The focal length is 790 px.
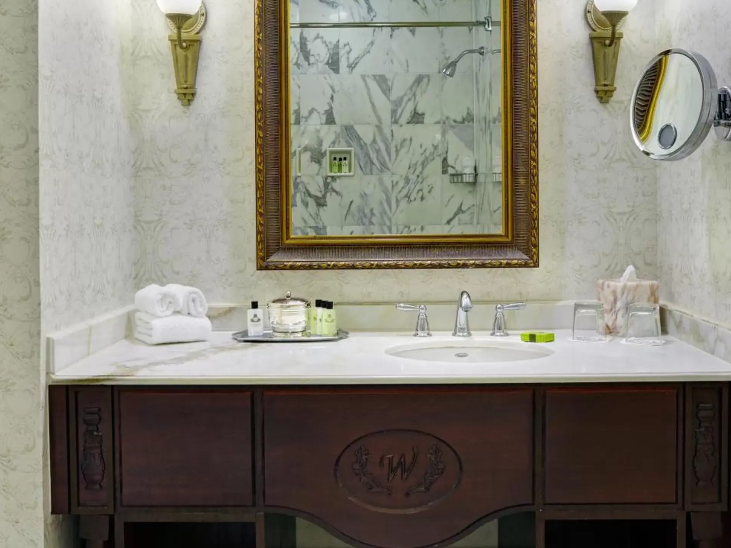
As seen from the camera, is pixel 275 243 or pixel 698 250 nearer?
pixel 698 250

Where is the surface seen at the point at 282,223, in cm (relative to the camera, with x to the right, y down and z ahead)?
(-24, -15, 228)

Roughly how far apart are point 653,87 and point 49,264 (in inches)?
58.6

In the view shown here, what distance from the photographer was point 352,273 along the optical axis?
2.29m

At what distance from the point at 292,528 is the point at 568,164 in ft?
4.23

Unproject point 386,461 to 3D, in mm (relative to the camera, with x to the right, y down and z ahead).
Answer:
(47, 405, 1728)

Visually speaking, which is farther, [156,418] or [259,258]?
[259,258]

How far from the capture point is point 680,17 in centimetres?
201

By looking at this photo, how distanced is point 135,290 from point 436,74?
1.05 meters

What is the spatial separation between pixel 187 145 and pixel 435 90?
2.38ft

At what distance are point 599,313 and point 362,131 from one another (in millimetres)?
838

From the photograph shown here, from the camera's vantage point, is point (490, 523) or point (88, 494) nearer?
point (88, 494)

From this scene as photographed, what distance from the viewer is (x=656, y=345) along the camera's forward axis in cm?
197

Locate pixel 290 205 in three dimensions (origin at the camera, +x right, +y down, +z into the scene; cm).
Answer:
(-21, -20, 228)

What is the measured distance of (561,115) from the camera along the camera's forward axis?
2.22 metres

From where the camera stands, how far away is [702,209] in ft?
6.16

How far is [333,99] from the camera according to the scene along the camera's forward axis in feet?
7.33

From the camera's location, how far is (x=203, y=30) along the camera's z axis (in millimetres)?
2250

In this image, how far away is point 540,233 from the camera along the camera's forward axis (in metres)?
2.25

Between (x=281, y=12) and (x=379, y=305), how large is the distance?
0.88 metres

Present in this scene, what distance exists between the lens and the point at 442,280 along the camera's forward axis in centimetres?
228
